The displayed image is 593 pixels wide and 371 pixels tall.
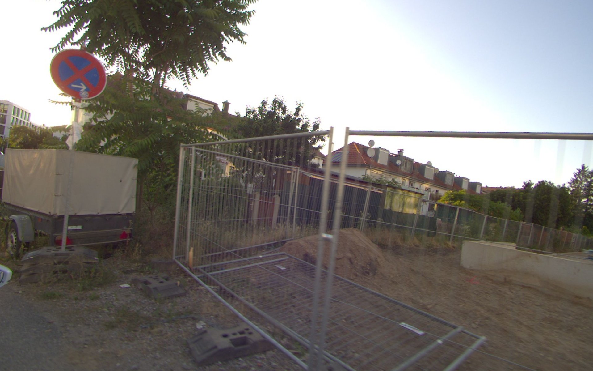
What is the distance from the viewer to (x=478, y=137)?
5.78 ft

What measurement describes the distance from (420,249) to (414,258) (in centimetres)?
252

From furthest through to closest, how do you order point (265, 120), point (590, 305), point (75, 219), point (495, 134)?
1. point (265, 120)
2. point (590, 305)
3. point (75, 219)
4. point (495, 134)

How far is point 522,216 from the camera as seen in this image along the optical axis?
2534 cm

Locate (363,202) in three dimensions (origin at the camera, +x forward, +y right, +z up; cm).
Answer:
(1252, 270, -37)

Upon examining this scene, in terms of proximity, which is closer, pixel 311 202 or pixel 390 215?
pixel 311 202

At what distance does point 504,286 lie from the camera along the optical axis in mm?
7494

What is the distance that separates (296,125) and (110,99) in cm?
769

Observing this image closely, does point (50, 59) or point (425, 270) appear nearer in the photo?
point (50, 59)

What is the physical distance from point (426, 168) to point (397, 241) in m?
33.7

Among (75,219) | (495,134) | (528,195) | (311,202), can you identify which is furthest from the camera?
(528,195)

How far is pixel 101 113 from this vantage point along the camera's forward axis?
5.15m

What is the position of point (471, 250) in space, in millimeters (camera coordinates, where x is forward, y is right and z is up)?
(8554, 4871, -1527)

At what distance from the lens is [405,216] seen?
579 inches

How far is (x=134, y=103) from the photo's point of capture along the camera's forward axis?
18.0 ft

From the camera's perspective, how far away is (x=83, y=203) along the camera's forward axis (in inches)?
176

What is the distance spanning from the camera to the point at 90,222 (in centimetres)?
451

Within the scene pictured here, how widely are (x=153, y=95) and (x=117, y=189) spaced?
2.52m

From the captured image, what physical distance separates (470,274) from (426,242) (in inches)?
196

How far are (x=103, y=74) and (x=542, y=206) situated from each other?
35152 mm

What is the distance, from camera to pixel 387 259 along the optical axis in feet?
25.2

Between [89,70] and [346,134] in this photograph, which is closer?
[346,134]

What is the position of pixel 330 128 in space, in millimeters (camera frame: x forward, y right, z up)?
(2221, 239, 459)
